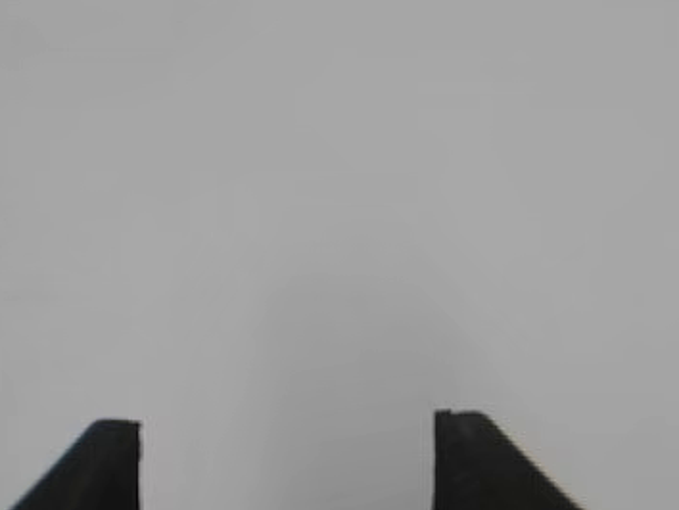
Query: dist the spot at pixel (578, 100) to the spot at pixel (413, 190)? In inches, please. Tell me briefly.
Result: About 4 inches apart.
Query: The spot at pixel (181, 150) nearer to the lens than the spot at pixel (491, 0)? Yes or no?
Result: Yes
Query: Less than 20 inches from the camera: is that where the spot at pixel (351, 265) is? Yes or no?
Result: Yes
Query: Depth check: which is nearer the camera, the spot at pixel (163, 4) or the spot at pixel (413, 190)? Tell me briefly.
Result: That would be the spot at pixel (413, 190).
Query: Give me the depth of the spot at pixel (562, 114). In inches, please. Tell me briefly.
Result: 19 inches, roughly.
Query: Where along the depth axis is the spot at pixel (578, 100), counting from the camera? In inches, please. Tell me briefly.
Result: Close to 20 inches.
Query: How distant is the spot at pixel (181, 150) from the spot at pixel (351, 265)? In inches, please. Tell me briefly.
Result: Looks like 4 inches.
